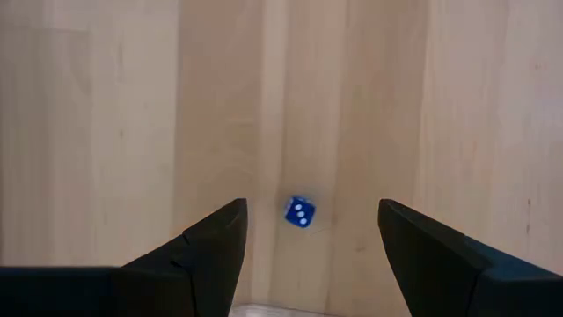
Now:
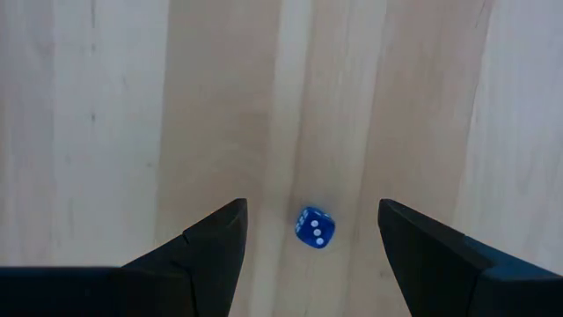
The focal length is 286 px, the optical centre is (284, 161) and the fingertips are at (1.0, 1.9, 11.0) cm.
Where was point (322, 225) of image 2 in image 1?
[305, 208]
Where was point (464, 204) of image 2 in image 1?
[420, 189]
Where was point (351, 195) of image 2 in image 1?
[328, 184]
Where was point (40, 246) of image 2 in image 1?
[81, 236]
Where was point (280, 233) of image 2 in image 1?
[272, 219]
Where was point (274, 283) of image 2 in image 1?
[270, 259]
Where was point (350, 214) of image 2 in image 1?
[328, 199]
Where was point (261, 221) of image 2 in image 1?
[257, 210]
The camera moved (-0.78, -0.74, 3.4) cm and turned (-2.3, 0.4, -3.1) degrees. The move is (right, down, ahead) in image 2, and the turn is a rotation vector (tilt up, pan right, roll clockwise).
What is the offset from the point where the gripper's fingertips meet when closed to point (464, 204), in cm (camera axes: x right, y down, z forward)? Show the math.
Match in image 1: (420, 189)
Lens distortion: small
With the camera's turn undone = (420, 189) rotated by (2.3, -0.4, 3.1) degrees = (416, 185)
Parallax in x = 416 − 464 = -48 px
Pixels from centre = 416 − 284 = 132 px
Depth = (focal length × move right − pixels from centre × move ahead) ÷ parallax = (286 × (-0.78) − 132 × 3.4) ÷ (-48) = (-223.08 − 448.8) ÷ (-48) = -671.88 ÷ (-48) = 14.0 cm
Right of the camera = (x − centre x) × depth ÷ focal length = (464 − 284) × 14.0 ÷ 286 = 8.8 cm
Down from the camera = (y − centre y) × depth ÷ focal length = (204 − 161) × 14.0 ÷ 286 = 2.1 cm
From the fingertips = (right, down, depth) − fingertips = (8.8, 2.1, 14.0) − (1.0, 1.9, 11.0) = (7.8, 0.2, 3.0) cm
Is that point where the fingertips would close? no
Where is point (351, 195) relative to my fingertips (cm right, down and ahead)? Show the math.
Match in image 1: (328, 184)
Lens distortion: small
With the camera's turn undone = (328, 184) rotated by (2.3, -0.4, 3.1) degrees = (325, 175)
Parallax in x = 325 − 351 = -26 px
Pixels from centre = 325 − 284 = 41 px
Depth = (focal length × move right − pixels from centre × move ahead) ÷ parallax = (286 × (-0.78) − 41 × 3.4) ÷ (-26) = (-223.08 − 139.4) ÷ (-26) = -362.48 ÷ (-26) = 13.9 cm
Right of the camera = (x − centre x) × depth ÷ focal length = (351 − 284) × 13.9 ÷ 286 = 3.3 cm
Down from the camera = (y − centre y) × depth ÷ focal length = (195 − 161) × 13.9 ÷ 286 = 1.7 cm
From the fingertips = (right, down, depth) − fingertips = (3.3, 1.7, 13.9) − (1.0, 1.9, 11.0) = (2.3, -0.2, 2.9) cm
Is that point where the fingertips would close? no
